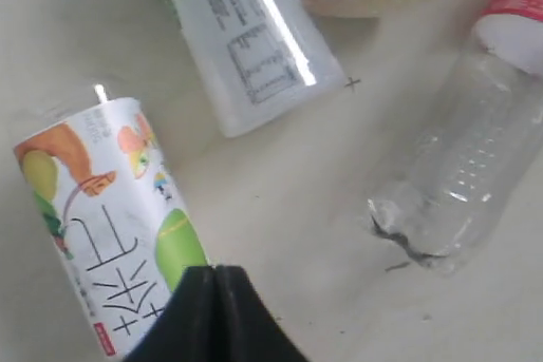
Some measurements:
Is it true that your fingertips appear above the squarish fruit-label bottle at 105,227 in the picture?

No

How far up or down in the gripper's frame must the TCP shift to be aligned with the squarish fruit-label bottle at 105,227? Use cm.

Down by 3.6 centimetres

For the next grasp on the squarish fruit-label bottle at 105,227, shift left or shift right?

Left

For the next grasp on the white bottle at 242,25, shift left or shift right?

Right

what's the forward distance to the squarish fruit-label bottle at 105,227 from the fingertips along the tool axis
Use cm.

10.9 centimetres

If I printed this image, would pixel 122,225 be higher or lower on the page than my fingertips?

Higher

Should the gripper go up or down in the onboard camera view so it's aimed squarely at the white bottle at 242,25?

Up

